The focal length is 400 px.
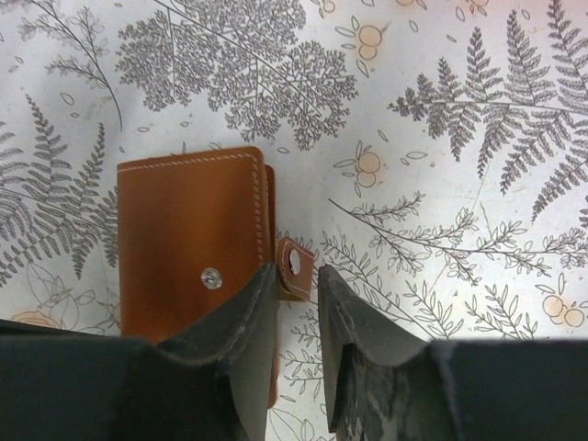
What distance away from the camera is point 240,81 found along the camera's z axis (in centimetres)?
19.3

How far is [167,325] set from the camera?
0.17m

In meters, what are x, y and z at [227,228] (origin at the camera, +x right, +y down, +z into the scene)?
(-0.028, 0.003, 0.166)

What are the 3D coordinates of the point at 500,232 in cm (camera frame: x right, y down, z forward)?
(9.4, 0.6, 17.9)

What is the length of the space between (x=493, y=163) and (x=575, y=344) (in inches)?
6.53

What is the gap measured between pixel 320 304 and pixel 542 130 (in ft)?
0.43

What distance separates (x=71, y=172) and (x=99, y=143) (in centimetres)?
2.1

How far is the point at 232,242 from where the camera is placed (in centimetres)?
16.6

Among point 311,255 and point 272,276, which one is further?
point 311,255

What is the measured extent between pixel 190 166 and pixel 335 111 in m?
0.07

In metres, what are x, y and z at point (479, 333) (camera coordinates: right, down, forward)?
(0.085, 0.052, 0.180)

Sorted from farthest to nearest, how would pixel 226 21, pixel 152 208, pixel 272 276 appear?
pixel 226 21, pixel 152 208, pixel 272 276

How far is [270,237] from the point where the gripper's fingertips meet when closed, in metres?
0.03

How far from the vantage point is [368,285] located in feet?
0.61

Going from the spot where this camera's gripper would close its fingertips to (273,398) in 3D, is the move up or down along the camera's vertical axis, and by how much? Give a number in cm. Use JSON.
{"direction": "down", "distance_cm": 6.4}

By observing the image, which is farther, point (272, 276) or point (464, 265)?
point (464, 265)

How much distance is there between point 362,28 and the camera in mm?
187

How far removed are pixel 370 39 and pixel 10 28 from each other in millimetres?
184

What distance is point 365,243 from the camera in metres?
0.19

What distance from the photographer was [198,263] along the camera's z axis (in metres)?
0.17

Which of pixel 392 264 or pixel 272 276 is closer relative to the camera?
pixel 272 276

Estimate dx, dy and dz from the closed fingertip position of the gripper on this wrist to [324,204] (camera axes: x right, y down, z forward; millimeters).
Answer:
(14, -28, 39)

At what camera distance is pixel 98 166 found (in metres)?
0.20

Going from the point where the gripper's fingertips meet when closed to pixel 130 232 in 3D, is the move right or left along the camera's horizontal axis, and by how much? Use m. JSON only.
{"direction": "left", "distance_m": 0.074}

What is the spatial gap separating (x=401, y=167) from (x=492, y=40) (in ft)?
0.23

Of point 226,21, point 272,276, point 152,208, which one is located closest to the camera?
point 272,276

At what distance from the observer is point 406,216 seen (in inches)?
7.24
